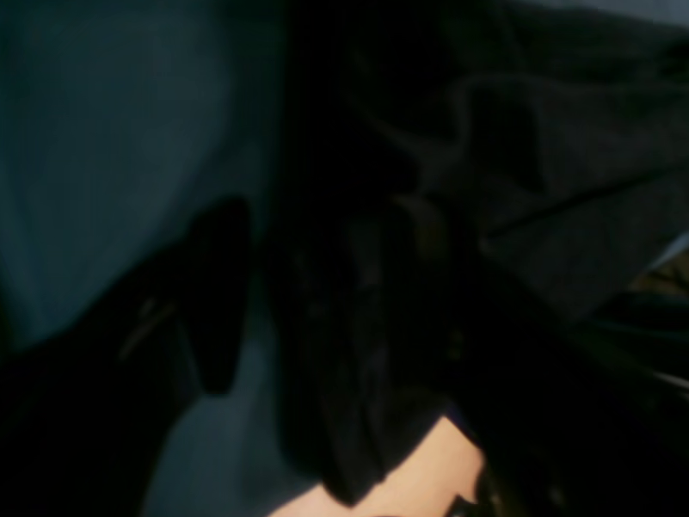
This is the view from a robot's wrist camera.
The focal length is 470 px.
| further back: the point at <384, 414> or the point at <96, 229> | The point at <384, 414> |
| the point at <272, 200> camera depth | 16.4cm |
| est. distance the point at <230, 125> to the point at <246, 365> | 8.5cm |
